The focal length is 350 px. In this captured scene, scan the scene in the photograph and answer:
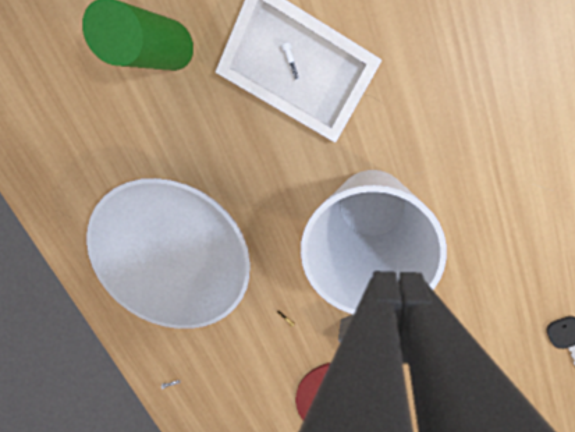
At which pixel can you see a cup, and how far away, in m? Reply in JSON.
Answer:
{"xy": [369, 238], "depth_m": 0.257}

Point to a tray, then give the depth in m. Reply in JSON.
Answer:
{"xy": [313, 56], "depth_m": 0.227}

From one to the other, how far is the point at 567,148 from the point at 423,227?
124mm

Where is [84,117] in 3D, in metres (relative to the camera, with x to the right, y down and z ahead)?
(-0.147, -0.074, 0.286)

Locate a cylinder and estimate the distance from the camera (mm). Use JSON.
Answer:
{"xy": [135, 36], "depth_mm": 198}

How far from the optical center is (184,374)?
359 mm

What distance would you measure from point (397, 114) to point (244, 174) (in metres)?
0.122

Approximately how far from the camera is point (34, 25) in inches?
10.61

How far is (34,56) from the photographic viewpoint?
27.8 centimetres

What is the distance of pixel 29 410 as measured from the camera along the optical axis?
201.2 cm

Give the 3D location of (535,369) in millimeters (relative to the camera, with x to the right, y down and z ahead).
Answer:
(216, 135, 273)

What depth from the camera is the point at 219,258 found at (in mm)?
299

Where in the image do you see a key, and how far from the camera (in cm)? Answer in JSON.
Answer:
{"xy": [568, 336], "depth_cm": 25.2}

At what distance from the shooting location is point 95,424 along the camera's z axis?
195.8 centimetres

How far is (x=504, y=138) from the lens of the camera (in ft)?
0.712

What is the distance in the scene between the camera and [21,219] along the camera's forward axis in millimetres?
333

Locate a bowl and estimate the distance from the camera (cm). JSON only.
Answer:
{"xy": [169, 252], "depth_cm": 30.8}
